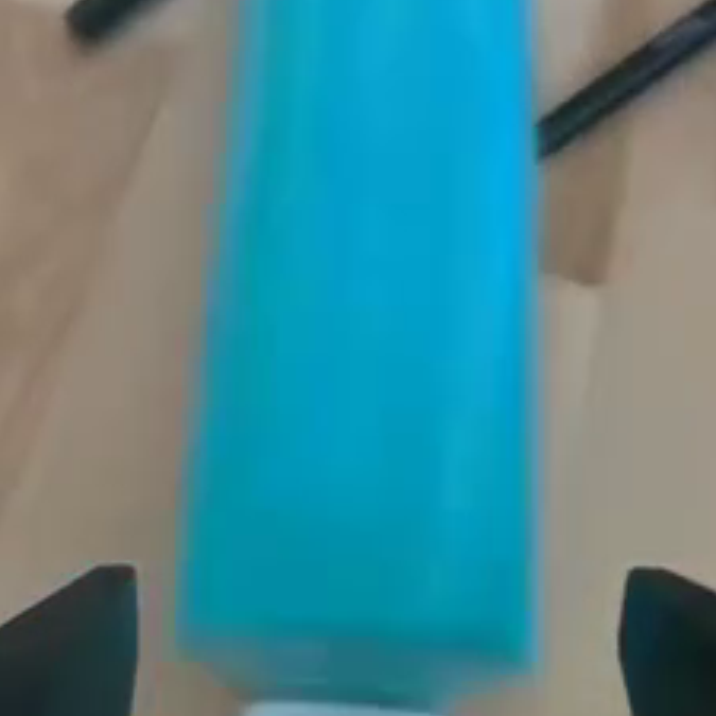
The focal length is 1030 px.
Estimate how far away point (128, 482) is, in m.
0.170
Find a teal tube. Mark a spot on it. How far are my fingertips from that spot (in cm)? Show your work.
Where the fingertips would meet: at (379, 609), depth ≈ 11.0 cm
Teal tube: at (367, 294), depth ≈ 13.5 cm
Ahead = object depth - fingertip depth = 13.5 - 11.0 = 2.5 cm
Right of the fingertips ≈ 0.1 cm
Down from the fingertips ≈ -3.7 cm
Total distance = √(ahead² + right² + down²) = √(2.5² + 0.1² + (-3.7)²) = 4.5 cm
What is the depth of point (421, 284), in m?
0.136
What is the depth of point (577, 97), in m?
0.201
